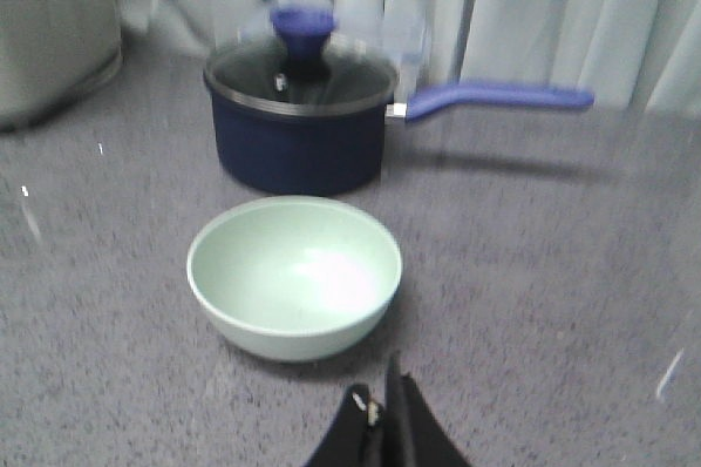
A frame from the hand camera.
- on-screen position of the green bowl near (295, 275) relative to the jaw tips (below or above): above
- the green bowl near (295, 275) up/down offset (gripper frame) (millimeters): down 85
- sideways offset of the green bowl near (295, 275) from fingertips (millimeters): left 62
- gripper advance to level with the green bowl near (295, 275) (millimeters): 304
